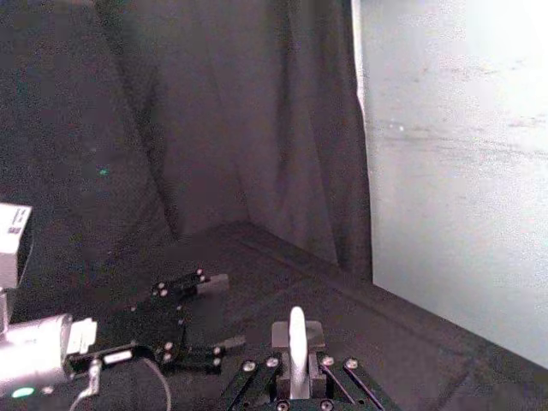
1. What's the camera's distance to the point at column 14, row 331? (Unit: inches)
10.9 inches.
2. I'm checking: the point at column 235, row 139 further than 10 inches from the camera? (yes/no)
Yes.
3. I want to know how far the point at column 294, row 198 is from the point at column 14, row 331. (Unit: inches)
25.7 inches.
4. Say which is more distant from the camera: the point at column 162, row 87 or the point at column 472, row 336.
The point at column 162, row 87.
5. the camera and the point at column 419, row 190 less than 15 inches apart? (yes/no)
No.
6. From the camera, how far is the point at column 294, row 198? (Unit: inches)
33.8 inches.
